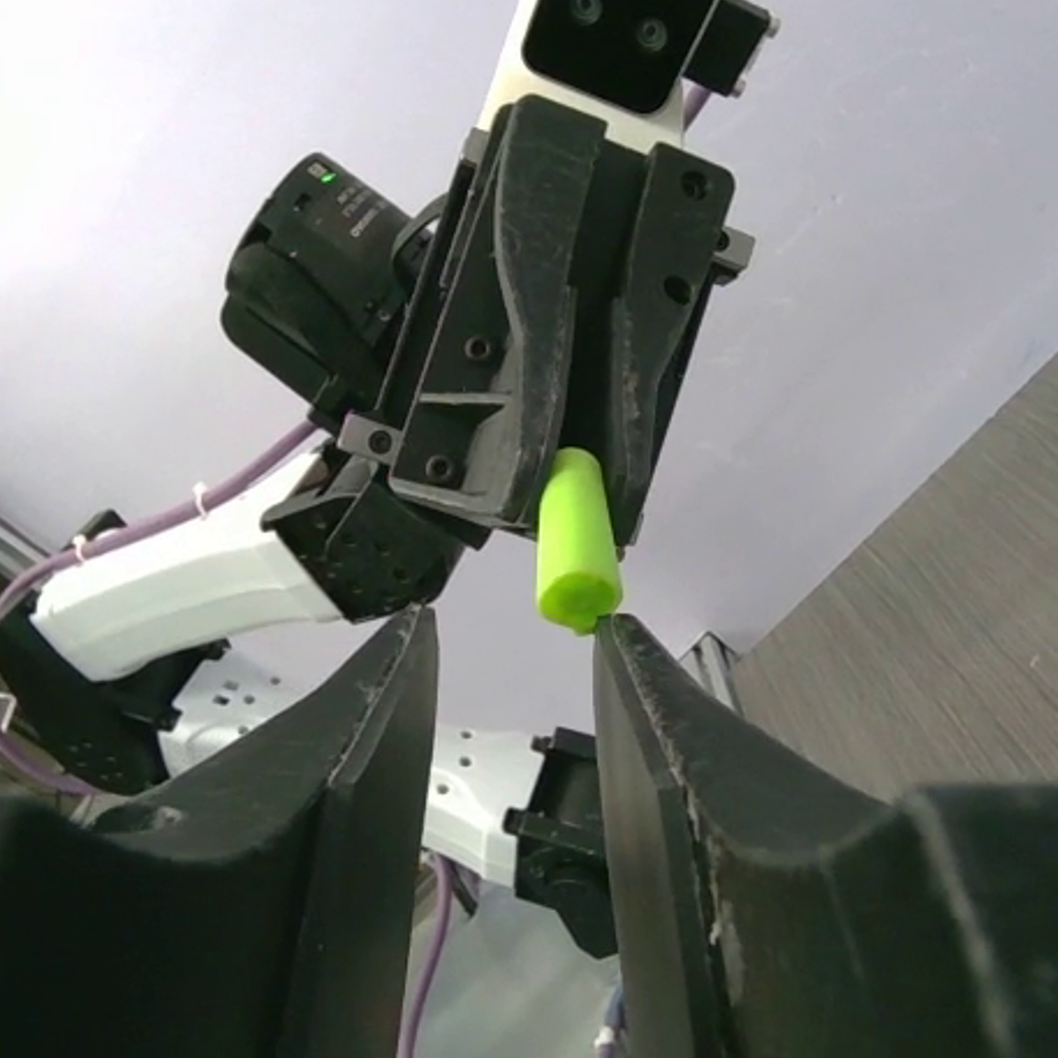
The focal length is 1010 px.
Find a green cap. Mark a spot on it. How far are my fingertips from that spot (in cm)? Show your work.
Where the fingertips would meet: at (509, 636), depth: about 14.9 cm
Green cap: at (579, 577), depth: about 14.0 cm
Ahead = object depth - fingertip depth = 14.0 - 14.9 = -0.9 cm
Right of the fingertips: about 1.0 cm
Down from the fingertips: about -0.9 cm
Distance = sqrt(ahead^2 + right^2 + down^2) = sqrt((-0.9)^2 + 1.0^2 + (-0.9)^2) = 1.6 cm
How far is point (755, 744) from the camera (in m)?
0.092
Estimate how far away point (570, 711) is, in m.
0.839
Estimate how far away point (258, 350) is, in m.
0.343
